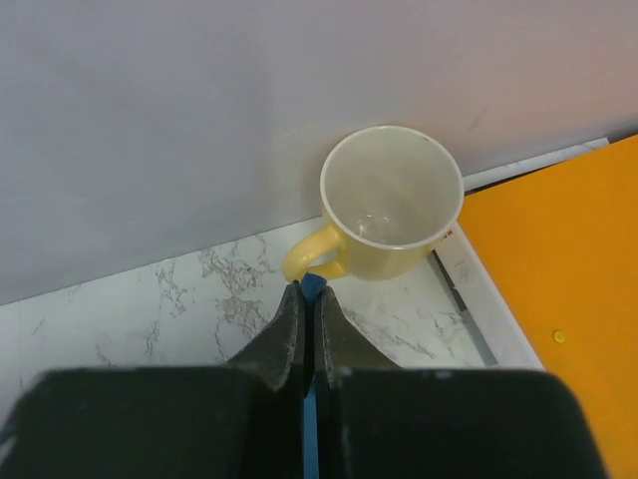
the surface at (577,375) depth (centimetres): 24.5
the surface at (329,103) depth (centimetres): 20.3
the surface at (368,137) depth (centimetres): 23.4
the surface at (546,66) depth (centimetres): 22.8
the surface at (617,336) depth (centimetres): 25.7
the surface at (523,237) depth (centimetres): 28.2
